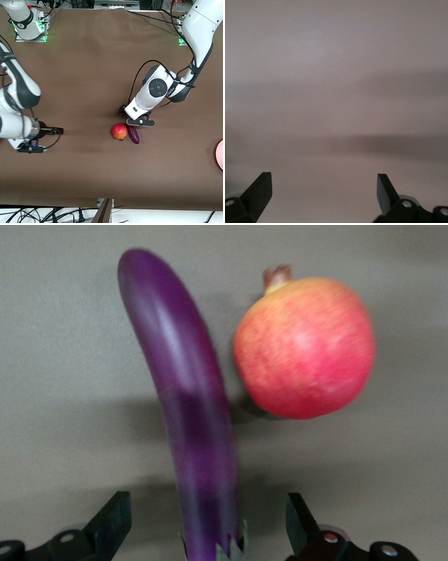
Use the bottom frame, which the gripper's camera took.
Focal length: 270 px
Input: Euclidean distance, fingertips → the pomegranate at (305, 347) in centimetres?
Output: 10.4 centimeters
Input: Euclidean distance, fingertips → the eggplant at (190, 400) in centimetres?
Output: 6.2 centimeters
